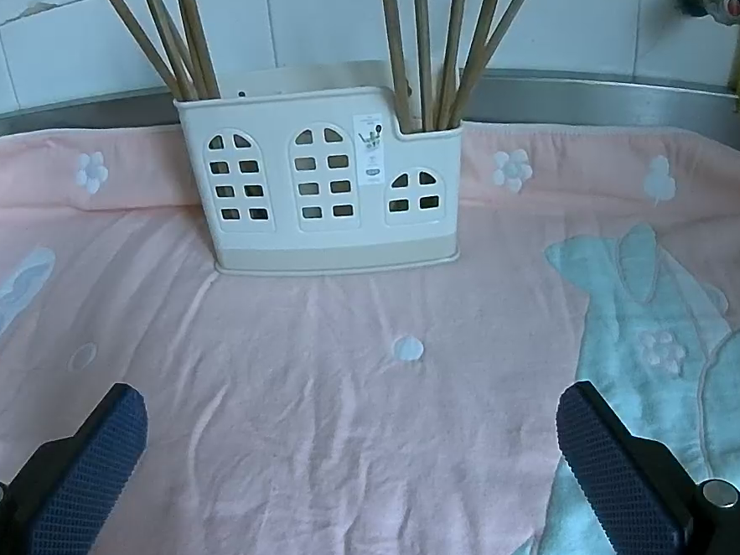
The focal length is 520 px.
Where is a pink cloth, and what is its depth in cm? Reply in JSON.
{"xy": [323, 493], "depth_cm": 23.9}
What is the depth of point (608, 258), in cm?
37.6
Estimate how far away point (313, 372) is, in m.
0.31
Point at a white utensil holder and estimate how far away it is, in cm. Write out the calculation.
Pixel: (309, 178)
Endpoints: (196, 180), (459, 158)
Span in pixels = √((459 - 196)² + (180 - 158)²) = 264 px
Physical span ≈ 18.8 cm
Depth = focal length × physical span / span in pixels = 520 × 18.8 / 264 = 37.0 cm
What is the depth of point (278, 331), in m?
0.34
